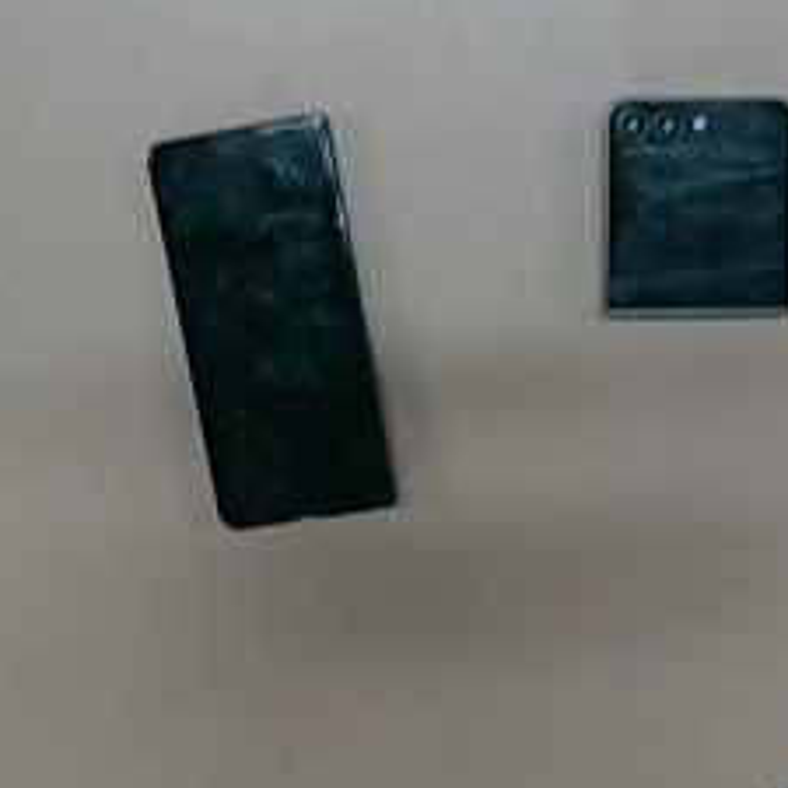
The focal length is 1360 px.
Prompt: Starting from the middle of the photo, should the arm slide left or right to touch the phone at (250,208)?
a) left
b) right
Response: a) left

Prompt: Relative to the phone, is steering to the left a move away from or toward it?
a) away from
b) toward
Response: b) toward

